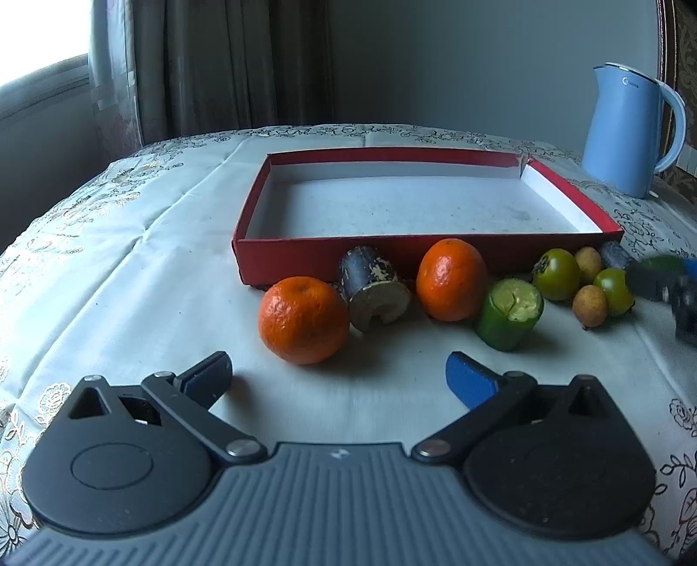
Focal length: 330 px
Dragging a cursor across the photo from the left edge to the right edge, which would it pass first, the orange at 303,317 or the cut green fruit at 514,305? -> the orange
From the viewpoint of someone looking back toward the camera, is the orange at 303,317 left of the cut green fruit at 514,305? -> no
